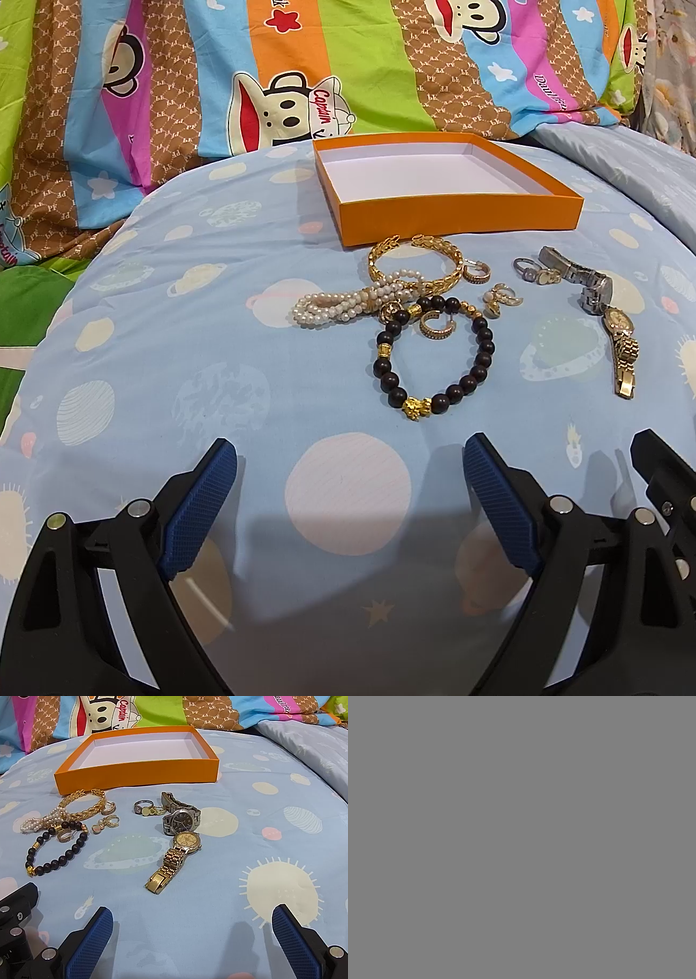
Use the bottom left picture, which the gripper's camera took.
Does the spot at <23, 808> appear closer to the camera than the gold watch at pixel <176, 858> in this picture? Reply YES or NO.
NO

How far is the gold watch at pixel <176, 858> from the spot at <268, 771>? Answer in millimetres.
Around 232 mm

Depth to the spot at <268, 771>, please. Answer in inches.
Around 11.6 in

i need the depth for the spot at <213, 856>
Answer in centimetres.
Around 16.8 cm

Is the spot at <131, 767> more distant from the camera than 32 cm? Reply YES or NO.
NO

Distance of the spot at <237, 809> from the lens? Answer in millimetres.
Around 215 mm

